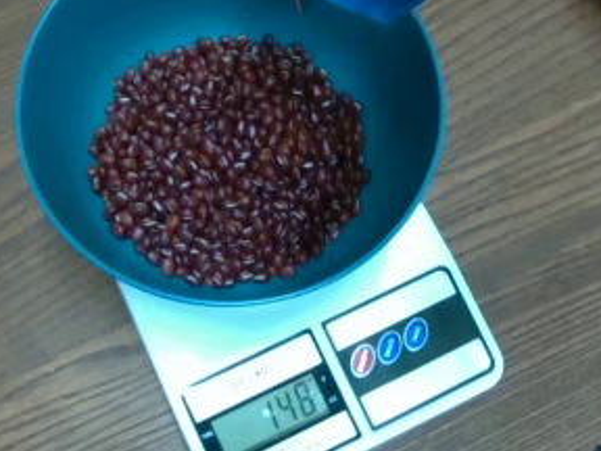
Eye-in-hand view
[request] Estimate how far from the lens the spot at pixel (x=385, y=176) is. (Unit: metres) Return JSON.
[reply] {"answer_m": 0.311}
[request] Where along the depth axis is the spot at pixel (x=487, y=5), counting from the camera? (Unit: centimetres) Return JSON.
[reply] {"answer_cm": 41.3}
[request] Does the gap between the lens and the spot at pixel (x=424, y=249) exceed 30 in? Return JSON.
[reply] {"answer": false}
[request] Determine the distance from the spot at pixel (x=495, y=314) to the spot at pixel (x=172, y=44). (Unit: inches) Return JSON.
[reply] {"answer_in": 8.3}
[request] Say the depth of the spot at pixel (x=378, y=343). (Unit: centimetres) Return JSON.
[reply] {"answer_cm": 32.5}
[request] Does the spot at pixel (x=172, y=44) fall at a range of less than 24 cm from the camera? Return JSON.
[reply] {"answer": false}
